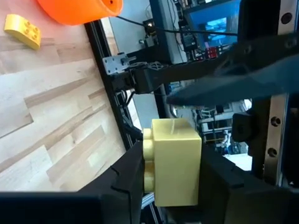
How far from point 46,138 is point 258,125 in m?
0.349

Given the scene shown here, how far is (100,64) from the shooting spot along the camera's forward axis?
58.3cm

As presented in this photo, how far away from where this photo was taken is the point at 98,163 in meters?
0.502

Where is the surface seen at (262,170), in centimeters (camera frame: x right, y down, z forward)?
(7.8, 4.1, 13.9)

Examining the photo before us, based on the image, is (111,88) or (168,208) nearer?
(168,208)

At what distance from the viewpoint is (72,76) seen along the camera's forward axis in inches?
18.39

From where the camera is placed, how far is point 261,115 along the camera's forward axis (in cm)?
14.0

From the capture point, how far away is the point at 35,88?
0.361 meters

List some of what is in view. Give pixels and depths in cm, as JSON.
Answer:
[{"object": "pale yellow block", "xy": [172, 162], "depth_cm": 8.7}]

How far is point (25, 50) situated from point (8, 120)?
134mm

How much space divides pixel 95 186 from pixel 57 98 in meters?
0.392

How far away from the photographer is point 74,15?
1.365 ft

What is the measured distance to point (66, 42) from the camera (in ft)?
1.541

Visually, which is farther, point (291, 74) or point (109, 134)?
point (109, 134)

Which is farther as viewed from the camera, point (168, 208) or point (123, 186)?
point (168, 208)

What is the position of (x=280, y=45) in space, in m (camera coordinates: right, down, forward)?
(0.069, -0.035, 0.107)

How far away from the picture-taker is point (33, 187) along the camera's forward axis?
322 millimetres

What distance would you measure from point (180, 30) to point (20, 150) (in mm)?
1050
